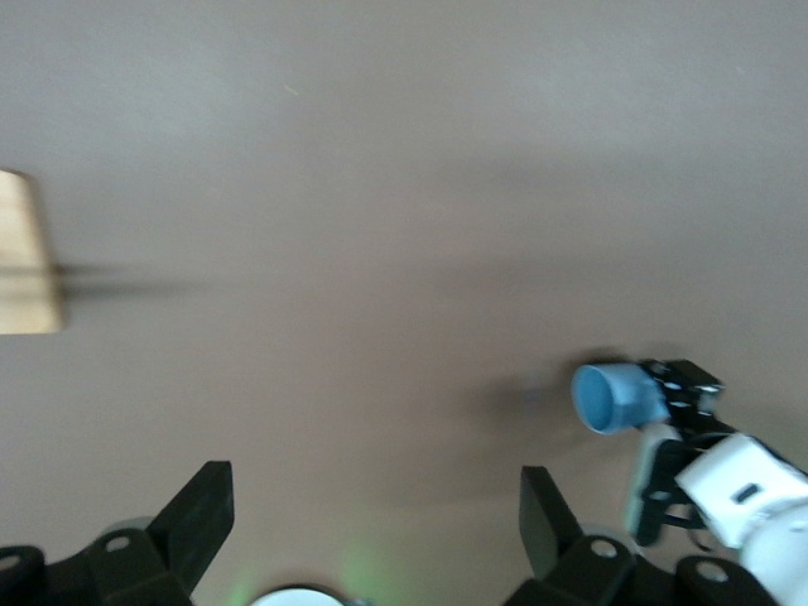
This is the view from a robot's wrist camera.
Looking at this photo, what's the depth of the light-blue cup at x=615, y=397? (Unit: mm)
506 mm
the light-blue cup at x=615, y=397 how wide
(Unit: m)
0.088 m
